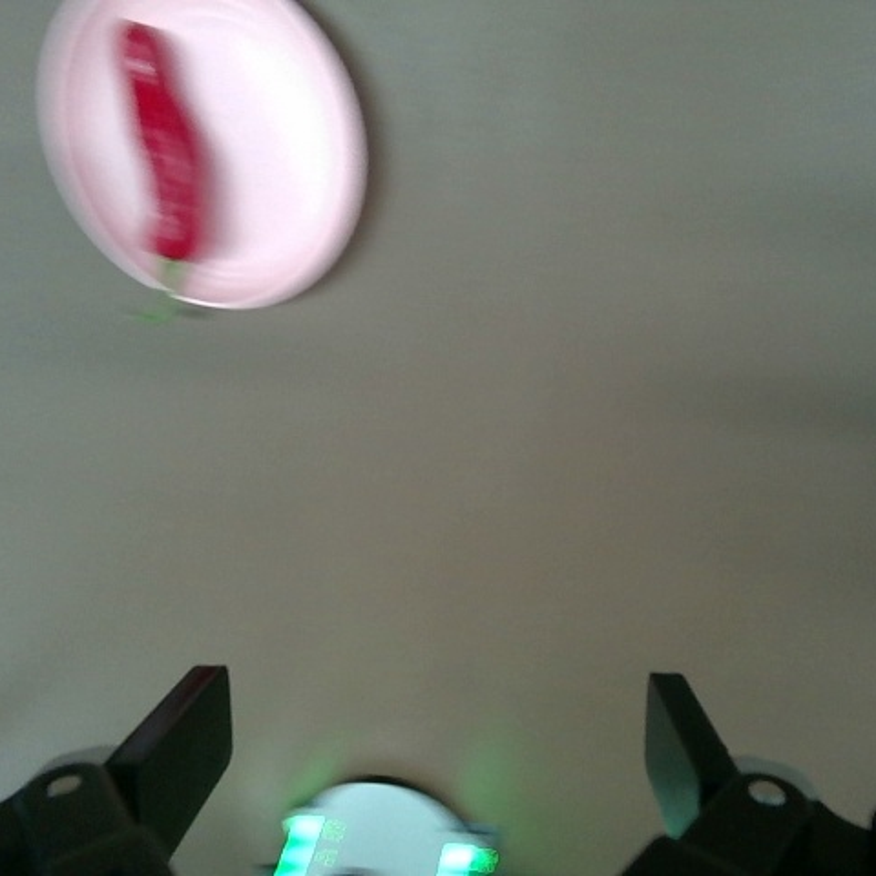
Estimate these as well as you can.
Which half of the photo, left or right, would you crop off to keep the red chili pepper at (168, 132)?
right
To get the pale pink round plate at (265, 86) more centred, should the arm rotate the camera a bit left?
yes
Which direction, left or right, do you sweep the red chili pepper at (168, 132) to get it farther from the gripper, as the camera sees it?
left
